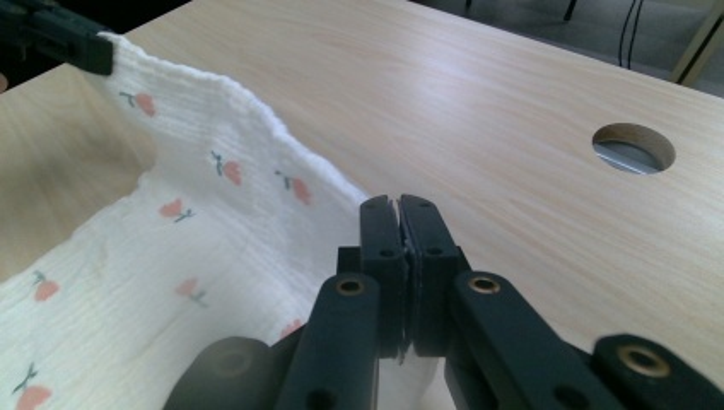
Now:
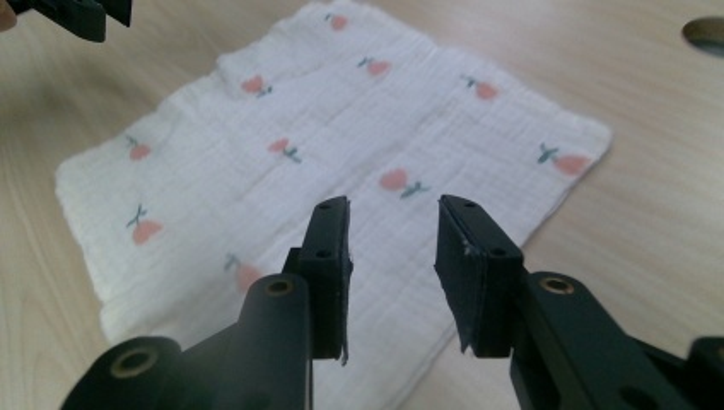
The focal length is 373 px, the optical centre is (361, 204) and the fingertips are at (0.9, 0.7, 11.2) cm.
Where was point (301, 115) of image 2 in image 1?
[216, 250]
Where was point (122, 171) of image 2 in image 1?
[23, 316]
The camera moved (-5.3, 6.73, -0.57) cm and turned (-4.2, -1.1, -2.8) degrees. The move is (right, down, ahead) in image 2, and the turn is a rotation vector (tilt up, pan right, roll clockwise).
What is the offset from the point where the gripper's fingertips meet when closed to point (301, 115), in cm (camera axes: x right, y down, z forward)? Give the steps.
Same point in image 1: (216, 250)
Lens distortion: small
With the camera's turn undone = (216, 250) rotated by (4.2, 1.1, 2.8) degrees = (224, 215)
Disparity in y = 215 − 115 = 100 px
Pixels from centre = 215 − 204 = 11 px
Depth = (focal length × move down − pixels from centre × move ahead) / disparity = (373 × 6.73 − 11 × (-0.57)) / 100 = (2510.29 − (-6.27)) / 100 = 2516.56 / 100 = 25.2 cm
Right of the camera = (x − centre x) × depth / focal length = (301 − 361) × 25.2 / 373 = -4.1 cm
Down from the camera = (y − centre y) × depth / focal length = (115 − 204) × 25.2 / 373 = -6.0 cm
Offset = (right, down, depth) − fingertips = (-4.1, -6.0, 25.2) − (0.9, 0.7, 11.2) = (-5.0, -6.7, 14.0) cm
Would the fingertips close on that exact spot? no
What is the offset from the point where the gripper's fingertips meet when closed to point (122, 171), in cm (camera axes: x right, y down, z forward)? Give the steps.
Same point in image 1: (23, 316)
Lens distortion: small
With the camera's turn undone = (23, 316) rotated by (4.2, 1.1, 2.8) degrees = (37, 269)
Disparity in y = 269 − 171 = 98 px
Pixels from centre = 269 − 204 = 65 px
Depth = (focal length × move down − pixels from centre × move ahead) / disparity = (373 × 6.73 − 65 × (-0.57)) / 98 = (2510.29 − (-37.05)) / 98 = 2547.34 / 98 = 26.0 cm
Right of the camera ≈ -16.9 cm
Down from the camera ≈ -2.3 cm
Offset = (right, down, depth) − fingertips = (-16.9, -2.3, 26.0) − (0.9, 0.7, 11.2) = (-17.8, -3.0, 14.8) cm
Would the fingertips close on that exact spot? no
